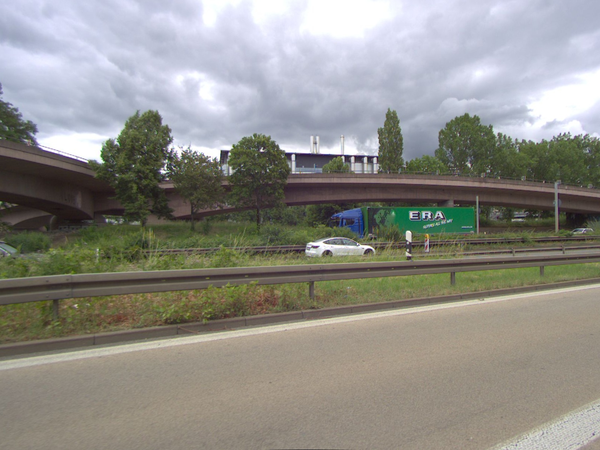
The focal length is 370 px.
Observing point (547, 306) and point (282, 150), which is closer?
point (547, 306)

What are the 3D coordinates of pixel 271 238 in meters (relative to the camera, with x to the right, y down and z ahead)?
(-1.92, 0.87, 24.96)

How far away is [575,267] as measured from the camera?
475 inches

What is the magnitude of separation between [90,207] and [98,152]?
19.3 meters

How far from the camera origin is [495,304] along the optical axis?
284 inches

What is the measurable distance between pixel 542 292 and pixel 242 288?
712 cm

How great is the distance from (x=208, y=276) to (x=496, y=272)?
328 inches

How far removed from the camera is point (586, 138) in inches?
3014

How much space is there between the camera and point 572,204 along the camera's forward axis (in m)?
56.5

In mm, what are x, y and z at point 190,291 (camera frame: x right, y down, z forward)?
(-2100, 1228, 7175)

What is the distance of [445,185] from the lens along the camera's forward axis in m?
50.6

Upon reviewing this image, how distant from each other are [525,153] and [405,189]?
32.4m

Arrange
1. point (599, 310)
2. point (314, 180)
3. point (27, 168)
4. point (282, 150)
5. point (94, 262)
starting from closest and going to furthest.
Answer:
point (599, 310)
point (94, 262)
point (27, 168)
point (282, 150)
point (314, 180)

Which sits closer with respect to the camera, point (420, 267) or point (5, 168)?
point (420, 267)

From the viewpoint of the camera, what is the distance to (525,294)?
27.3 feet

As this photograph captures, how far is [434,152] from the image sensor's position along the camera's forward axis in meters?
71.2

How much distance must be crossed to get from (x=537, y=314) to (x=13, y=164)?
41216mm

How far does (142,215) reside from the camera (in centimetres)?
3838

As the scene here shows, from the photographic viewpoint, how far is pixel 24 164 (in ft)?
113

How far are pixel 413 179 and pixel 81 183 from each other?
43.7 m

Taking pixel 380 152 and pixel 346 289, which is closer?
pixel 346 289

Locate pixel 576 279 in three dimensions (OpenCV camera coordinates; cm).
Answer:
(816, 155, 1064)

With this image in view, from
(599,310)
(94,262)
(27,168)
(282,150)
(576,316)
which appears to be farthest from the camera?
(282,150)
